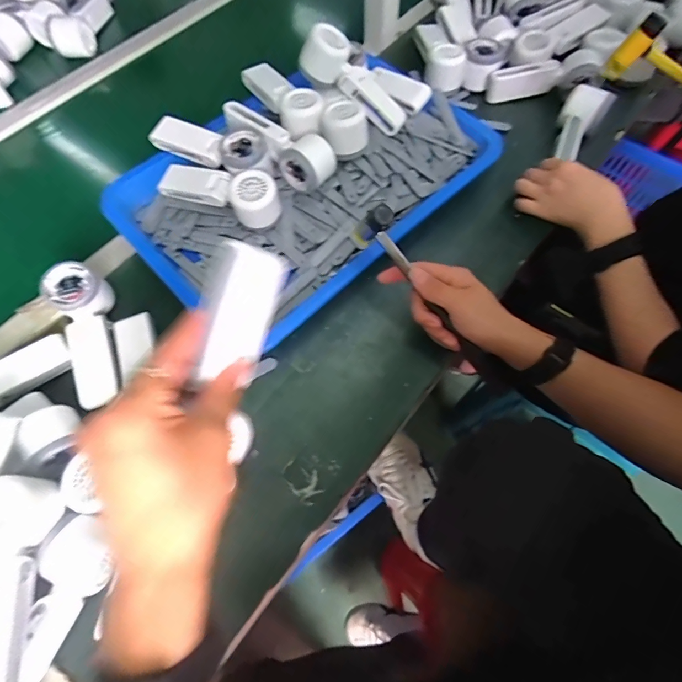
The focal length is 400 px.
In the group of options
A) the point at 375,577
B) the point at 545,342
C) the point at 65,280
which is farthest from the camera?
the point at 375,577

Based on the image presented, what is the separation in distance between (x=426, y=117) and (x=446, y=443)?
87.3cm

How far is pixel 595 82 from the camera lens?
0.575 meters

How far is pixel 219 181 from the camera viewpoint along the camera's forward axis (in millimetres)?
503

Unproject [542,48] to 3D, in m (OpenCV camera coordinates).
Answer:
(0.306, -0.444, 0.606)

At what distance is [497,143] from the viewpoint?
0.577 meters

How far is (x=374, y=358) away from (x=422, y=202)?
221mm

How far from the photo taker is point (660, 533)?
35.9cm

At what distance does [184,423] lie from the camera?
0.709 feet

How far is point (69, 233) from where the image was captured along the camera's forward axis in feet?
3.046

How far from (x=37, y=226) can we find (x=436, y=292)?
919mm

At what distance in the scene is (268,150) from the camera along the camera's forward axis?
0.538 m

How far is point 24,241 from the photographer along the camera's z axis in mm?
865

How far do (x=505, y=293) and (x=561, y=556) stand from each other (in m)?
0.299

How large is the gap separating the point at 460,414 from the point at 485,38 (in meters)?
0.885

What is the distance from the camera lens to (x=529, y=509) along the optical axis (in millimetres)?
388

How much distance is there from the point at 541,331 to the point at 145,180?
531 mm

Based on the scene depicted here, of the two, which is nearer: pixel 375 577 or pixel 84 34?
pixel 84 34

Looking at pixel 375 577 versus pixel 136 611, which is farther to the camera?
pixel 375 577

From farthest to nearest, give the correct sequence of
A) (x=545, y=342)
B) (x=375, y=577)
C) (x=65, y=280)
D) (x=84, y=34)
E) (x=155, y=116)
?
(x=155, y=116) → (x=375, y=577) → (x=84, y=34) → (x=65, y=280) → (x=545, y=342)

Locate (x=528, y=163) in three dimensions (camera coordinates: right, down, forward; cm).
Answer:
(26.8, -25.5, 57.3)

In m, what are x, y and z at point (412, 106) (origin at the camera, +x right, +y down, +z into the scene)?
(0.106, -0.349, 0.595)

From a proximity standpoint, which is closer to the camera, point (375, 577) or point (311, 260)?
point (311, 260)
